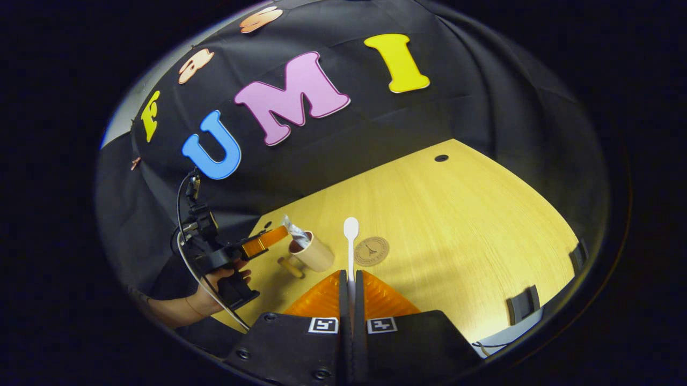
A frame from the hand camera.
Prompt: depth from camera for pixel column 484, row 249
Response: 0.233 m.

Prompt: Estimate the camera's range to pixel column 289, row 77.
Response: 0.441 m.

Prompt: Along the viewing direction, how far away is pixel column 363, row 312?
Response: 0.080 m.

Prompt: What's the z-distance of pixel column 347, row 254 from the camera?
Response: 0.413 m.

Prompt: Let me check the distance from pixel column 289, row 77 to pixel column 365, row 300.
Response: 0.690 m.

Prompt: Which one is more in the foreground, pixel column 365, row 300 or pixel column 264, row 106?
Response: Pixel column 365, row 300.

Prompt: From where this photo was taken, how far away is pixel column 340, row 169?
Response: 0.743 m.

